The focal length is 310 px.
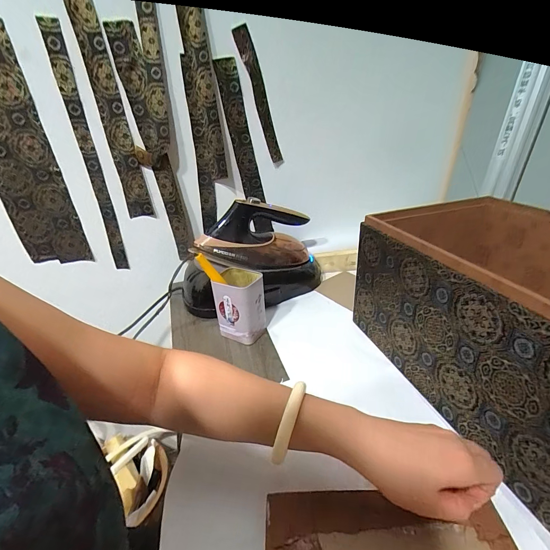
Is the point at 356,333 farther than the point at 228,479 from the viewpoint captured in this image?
Yes

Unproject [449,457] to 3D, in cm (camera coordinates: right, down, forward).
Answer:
(14.5, 15.2, 25.5)

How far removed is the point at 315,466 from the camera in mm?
345

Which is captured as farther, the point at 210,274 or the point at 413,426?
the point at 210,274

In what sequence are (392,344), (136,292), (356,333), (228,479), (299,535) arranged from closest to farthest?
(299,535) < (228,479) < (392,344) < (356,333) < (136,292)

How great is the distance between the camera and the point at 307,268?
2.127 ft

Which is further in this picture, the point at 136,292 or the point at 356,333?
the point at 136,292

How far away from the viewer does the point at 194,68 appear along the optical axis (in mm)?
508

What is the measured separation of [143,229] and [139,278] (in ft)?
0.38

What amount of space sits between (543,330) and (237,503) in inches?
13.11

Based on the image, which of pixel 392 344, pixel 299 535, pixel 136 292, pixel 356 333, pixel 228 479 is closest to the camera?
pixel 299 535

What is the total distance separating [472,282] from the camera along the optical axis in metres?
0.31

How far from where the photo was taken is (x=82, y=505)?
7.03 inches

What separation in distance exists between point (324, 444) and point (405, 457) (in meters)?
0.07

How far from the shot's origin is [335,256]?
0.70 metres

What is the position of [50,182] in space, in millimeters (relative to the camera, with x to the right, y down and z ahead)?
(-411, -169, 560)

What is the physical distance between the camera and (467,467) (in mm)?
253

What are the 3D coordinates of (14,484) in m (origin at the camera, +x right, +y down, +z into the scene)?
(-0.133, 0.106, 0.155)

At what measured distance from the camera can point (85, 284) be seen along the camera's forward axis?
2.142ft

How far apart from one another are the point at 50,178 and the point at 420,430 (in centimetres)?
68.7

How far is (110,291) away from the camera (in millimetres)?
670

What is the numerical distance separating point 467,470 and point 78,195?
698mm

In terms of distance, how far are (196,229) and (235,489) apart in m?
0.48
